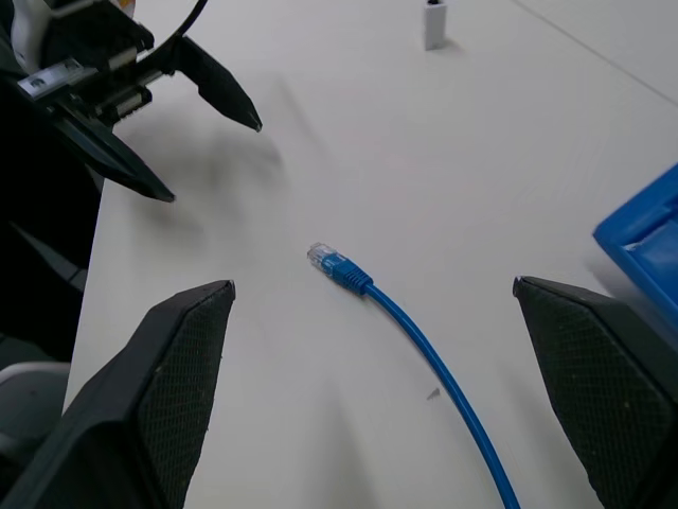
Q1. How far would I have to move to get from the surface at (142, 74) to the surface at (612, 432) in a straight line in inches?
A1. 10.8 in

Q2. Which is farther away in this picture, the surface at (391, 353) or the surface at (612, 432)?
A2. the surface at (391, 353)

Q3. I wonder if the surface at (180, 59) is further away from the camera than the surface at (622, 408). Yes or no?
A3. yes

Q4. What's the depth of the surface at (142, 74) in this frame in inches?
A4. 9.6 in

Q5. The surface at (184, 193) or the surface at (27, 30): which one is nearer the camera?
A5. the surface at (27, 30)

Q6. Report the point-to-point distance between the surface at (622, 408) and the surface at (391, 353). [inches]
A6. 5.0 in

Q7. Estimate how far the surface at (180, 59) lies from the surface at (27, 30) in the physical scene. [inches]
A7. 3.2 in

